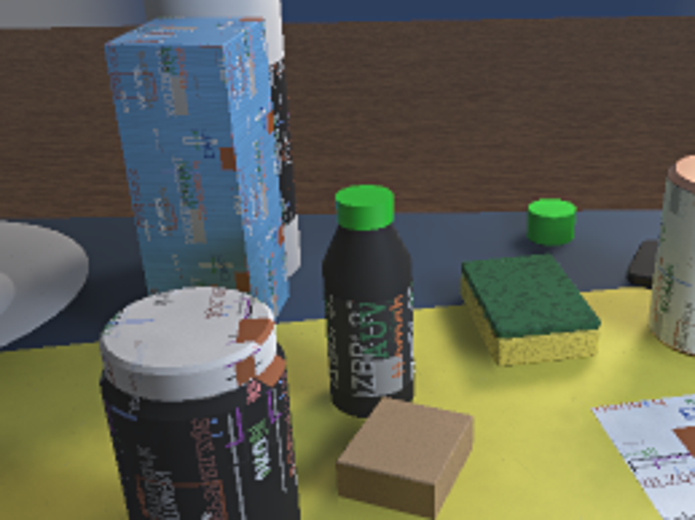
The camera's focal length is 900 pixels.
Q1. What's the depth of the cylinder located at 551,223 in this frame? Tell me briefly.
A1. 69.3 cm.

Q2. What's the depth of the jar located at 202,446 in this frame? Tell me briefly.
A2. 33.7 cm.

Q3. What's the depth of the box located at 406,457 in this frame? Tell me briefly.
A3. 43.3 cm.

Q4. What's the depth of the spot at pixel 597,285 in this frame? Tell me briefly.
A4. 63.8 cm.

Q5. What's the depth of the spot at pixel 167,478 in this frame? Tell me briefly.
A5. 34.4 cm.

Q6. What's the depth of the spot at pixel 253,191 in this frame? Tell me briefly.
A6. 55.5 cm.

Q7. What's nearer the camera in this picture, the spot at pixel 607,288 or the spot at pixel 229,489? Tell me briefly.
A7. The spot at pixel 229,489, by the look of it.

